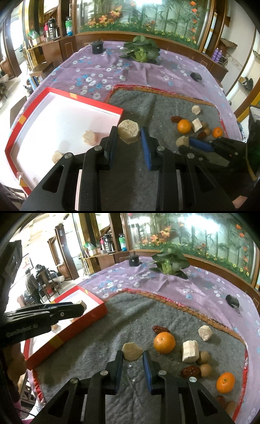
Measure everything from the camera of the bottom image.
The depth of the surface at column 63, row 271 exceeds that of the surface at column 115, row 301 by 103.7 inches.
Looking through the camera, the grey mat at column 97, row 342 is about 7.0 inches away.
Checking the surface at column 145, row 258 against the surface at column 194, row 305, the farther from the camera turns out to be the surface at column 145, row 258.
The vector from the grey mat at column 97, row 342 to the surface at column 115, row 301 has a length of 4.9 inches.
When the surface at column 131, row 328 and the surface at column 84, row 361 are compared by distance to the camera, the closer is the surface at column 84, row 361.
